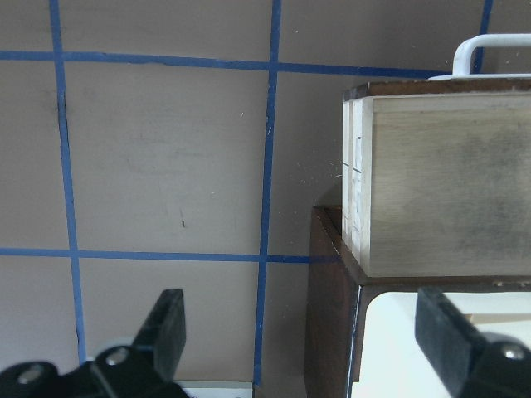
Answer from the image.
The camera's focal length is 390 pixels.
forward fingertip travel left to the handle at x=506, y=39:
17.0 cm
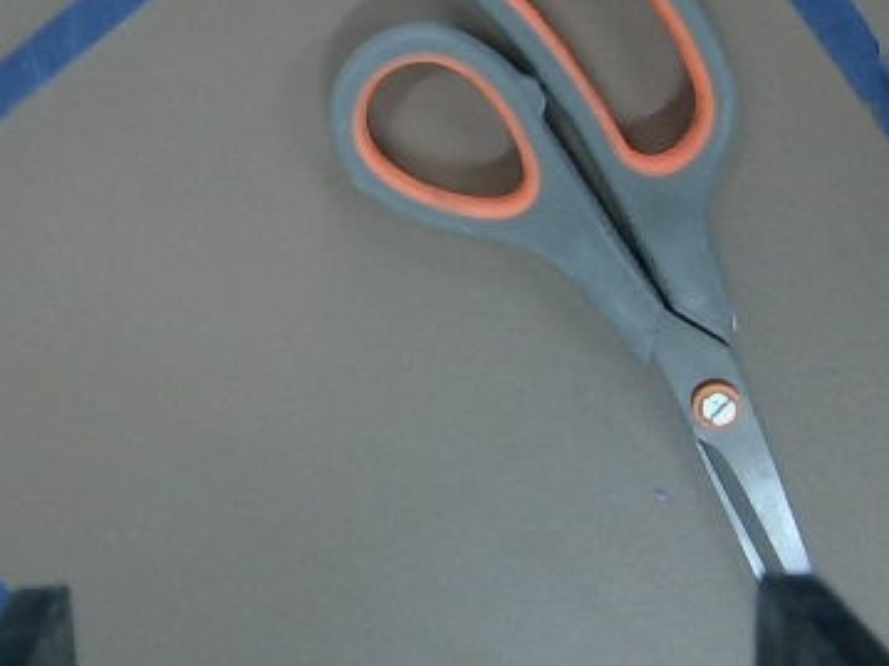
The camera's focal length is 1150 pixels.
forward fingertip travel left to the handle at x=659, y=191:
8.4 cm
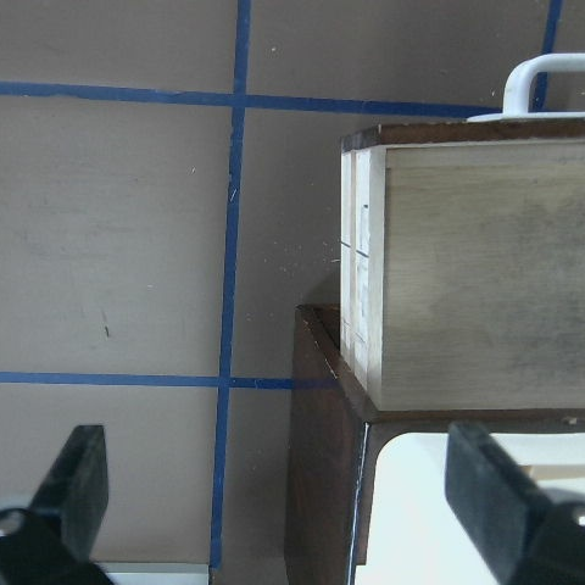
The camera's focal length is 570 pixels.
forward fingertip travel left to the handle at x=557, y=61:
16.6 cm
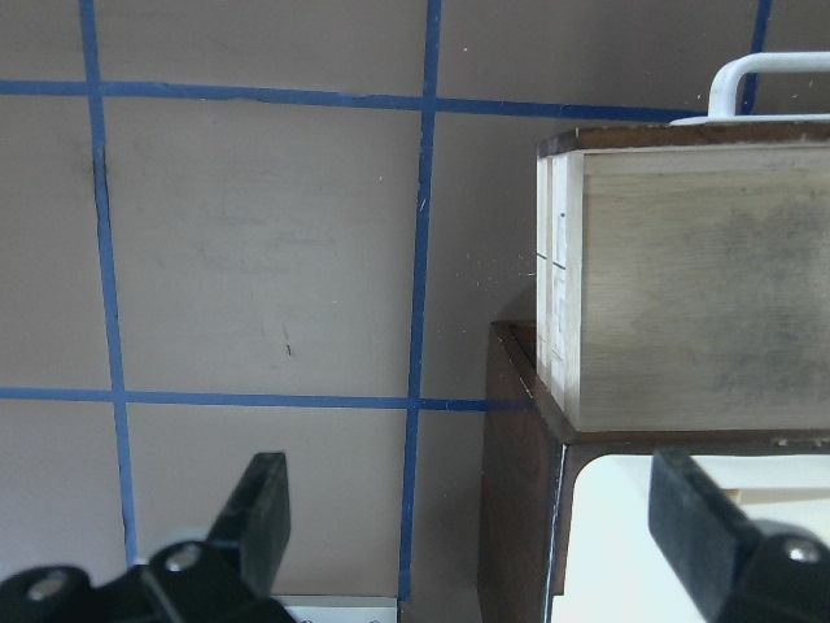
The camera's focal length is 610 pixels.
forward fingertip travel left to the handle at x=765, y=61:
16.8 cm
